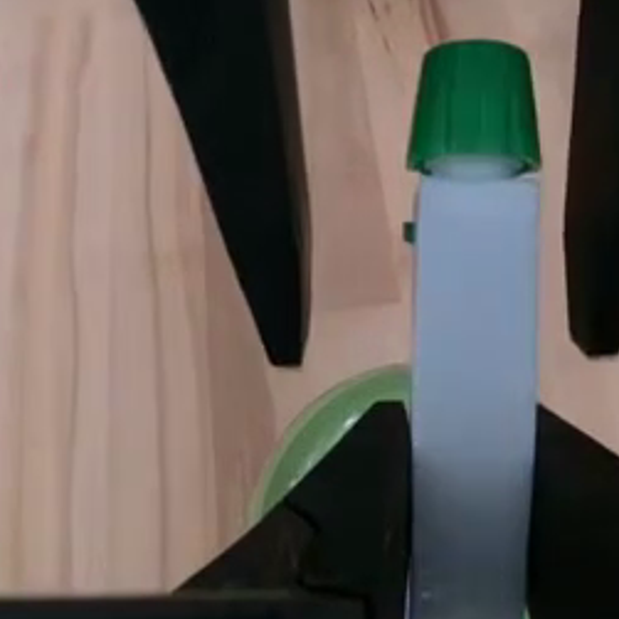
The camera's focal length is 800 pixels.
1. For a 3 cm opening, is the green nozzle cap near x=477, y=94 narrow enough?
yes
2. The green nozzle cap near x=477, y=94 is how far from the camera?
approximately 8.8 cm
